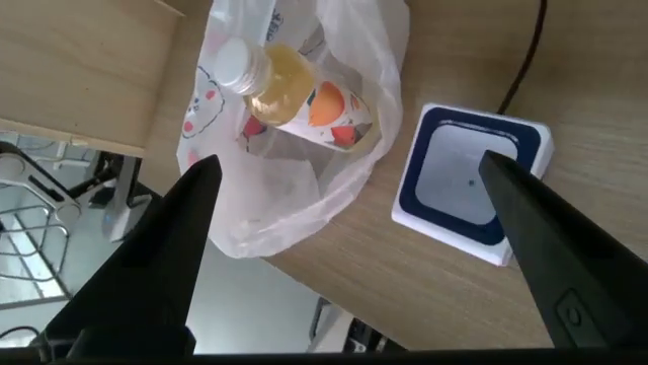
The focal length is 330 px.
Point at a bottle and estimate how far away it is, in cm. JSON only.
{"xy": [300, 100], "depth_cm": 25.8}
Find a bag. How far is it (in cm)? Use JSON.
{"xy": [291, 183], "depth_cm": 40.3}
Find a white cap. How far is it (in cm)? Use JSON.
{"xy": [241, 64], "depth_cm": 22.7}
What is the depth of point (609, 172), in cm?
24.4
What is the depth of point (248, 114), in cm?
40.1
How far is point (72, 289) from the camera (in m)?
2.273
